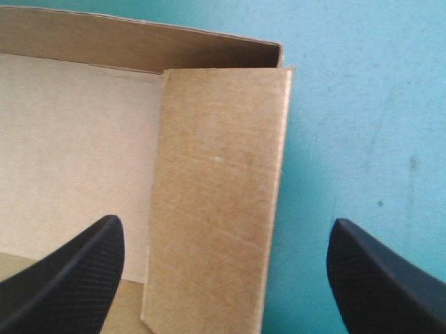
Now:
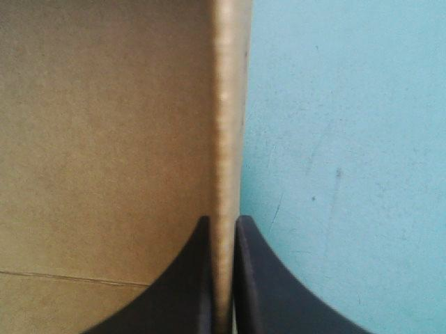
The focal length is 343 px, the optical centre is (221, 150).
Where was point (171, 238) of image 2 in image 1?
out of view
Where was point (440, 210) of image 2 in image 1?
out of view
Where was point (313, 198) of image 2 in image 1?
[380, 203]
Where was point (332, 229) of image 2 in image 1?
[410, 241]
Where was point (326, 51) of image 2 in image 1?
out of view
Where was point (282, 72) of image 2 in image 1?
[313, 22]
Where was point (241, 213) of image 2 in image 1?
[282, 234]
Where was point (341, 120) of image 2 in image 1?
[410, 84]
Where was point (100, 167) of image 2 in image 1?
out of view
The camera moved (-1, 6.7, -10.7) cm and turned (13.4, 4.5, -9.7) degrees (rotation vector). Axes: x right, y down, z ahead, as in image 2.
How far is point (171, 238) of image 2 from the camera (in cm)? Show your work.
Match in image 1: out of view, so can't triangulate
Depth ≈ 17.1 cm
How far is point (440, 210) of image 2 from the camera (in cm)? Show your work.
Match in image 1: out of view, so can't triangulate
Depth ≈ 34.6 cm
